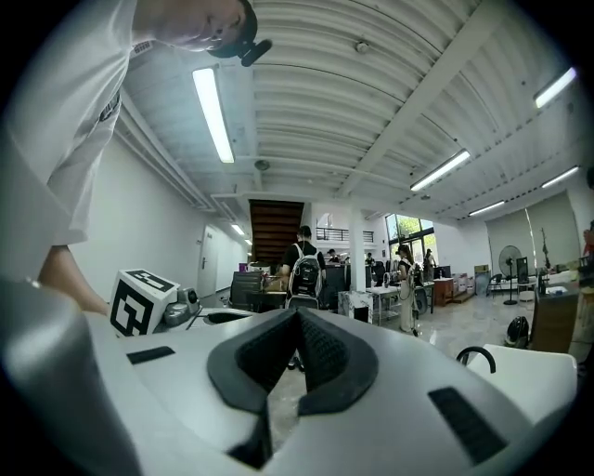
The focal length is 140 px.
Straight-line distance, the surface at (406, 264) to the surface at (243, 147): 3.4 m.
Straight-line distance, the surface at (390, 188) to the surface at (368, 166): 1.2 m.
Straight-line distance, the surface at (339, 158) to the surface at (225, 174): 2.0 m.
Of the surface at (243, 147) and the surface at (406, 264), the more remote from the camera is the surface at (406, 264).
